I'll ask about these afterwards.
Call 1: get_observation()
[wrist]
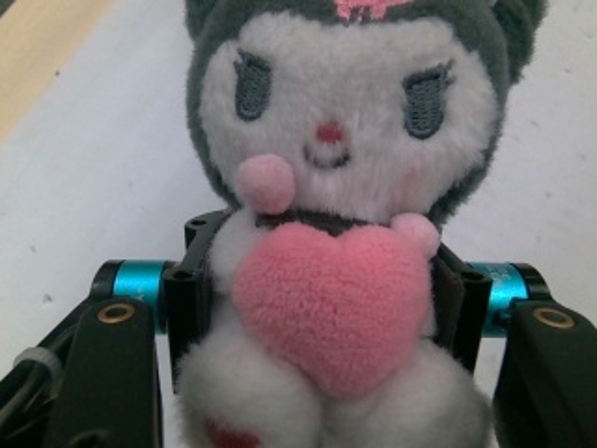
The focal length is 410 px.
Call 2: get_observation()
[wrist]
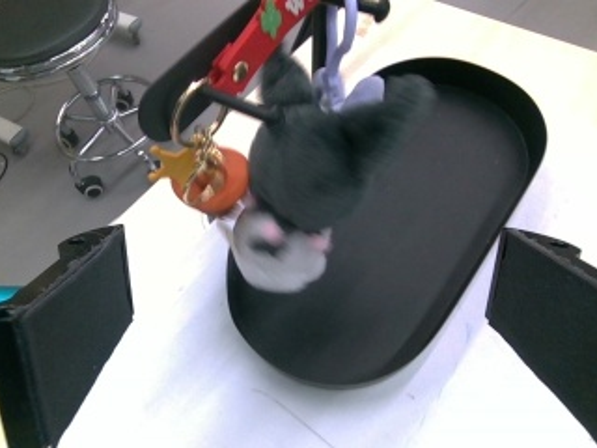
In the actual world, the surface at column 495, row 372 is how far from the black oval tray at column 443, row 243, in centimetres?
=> 9.2 centimeters
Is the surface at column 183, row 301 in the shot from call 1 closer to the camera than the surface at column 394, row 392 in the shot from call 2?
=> Yes
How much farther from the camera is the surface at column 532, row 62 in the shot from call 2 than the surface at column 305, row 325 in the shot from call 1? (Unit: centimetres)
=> 35.3 centimeters
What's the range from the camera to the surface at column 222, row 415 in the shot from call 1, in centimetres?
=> 6.6 centimeters
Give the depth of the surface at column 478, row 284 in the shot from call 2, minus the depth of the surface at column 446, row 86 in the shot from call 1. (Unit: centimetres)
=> 22.1 centimeters
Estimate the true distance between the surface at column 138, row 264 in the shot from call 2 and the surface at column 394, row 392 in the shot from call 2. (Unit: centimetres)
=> 22.1 centimeters
